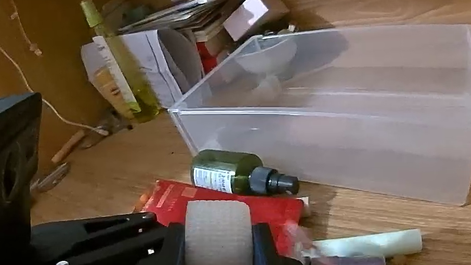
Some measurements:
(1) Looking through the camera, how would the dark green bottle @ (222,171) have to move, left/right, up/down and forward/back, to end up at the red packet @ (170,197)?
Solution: 4.1 cm to the left, then 2.0 cm down, then 0.7 cm back
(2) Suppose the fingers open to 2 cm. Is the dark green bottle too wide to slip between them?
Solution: yes
